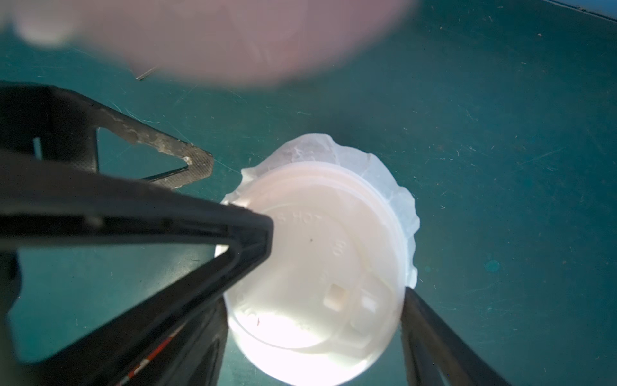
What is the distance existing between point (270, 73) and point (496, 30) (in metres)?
0.29

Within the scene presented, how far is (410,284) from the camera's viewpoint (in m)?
0.25

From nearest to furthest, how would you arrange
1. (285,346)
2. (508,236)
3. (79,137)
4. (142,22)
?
(285,346)
(79,137)
(142,22)
(508,236)

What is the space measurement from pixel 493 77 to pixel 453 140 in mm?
89

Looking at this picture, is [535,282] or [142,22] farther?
[535,282]

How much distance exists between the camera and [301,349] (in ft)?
0.29

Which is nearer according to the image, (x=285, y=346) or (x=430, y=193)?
(x=285, y=346)

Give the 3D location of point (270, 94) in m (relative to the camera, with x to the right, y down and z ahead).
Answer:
(-0.047, -0.105, 0.269)

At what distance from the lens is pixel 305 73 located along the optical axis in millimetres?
269

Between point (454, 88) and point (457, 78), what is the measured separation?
12 mm

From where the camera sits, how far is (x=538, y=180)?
0.919 feet

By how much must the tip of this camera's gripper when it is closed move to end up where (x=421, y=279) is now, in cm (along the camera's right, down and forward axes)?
(15.0, 6.5, 19.0)

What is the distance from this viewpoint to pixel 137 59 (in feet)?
0.87

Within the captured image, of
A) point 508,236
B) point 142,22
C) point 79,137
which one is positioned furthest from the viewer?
point 508,236

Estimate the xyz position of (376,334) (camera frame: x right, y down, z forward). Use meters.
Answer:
(0.028, 0.056, 0.087)

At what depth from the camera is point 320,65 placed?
0.27m

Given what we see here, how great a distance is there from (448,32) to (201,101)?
32.0 centimetres

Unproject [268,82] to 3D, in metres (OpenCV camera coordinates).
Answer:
(-0.049, -0.119, 0.268)

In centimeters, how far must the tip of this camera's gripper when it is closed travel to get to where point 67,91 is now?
15.3

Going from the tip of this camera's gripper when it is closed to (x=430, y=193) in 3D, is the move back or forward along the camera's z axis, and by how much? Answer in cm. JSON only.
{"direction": "forward", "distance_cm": 18.3}

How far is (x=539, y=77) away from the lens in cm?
27.4

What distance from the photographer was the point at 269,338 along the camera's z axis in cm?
8.8

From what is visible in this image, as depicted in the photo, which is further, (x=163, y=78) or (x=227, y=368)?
(x=227, y=368)

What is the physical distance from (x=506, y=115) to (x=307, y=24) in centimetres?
27.3

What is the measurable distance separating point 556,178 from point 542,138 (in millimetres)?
53

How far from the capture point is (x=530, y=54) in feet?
0.89

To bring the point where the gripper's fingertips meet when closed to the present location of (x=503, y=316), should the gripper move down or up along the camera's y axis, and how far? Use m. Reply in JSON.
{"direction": "down", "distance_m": 0.115}
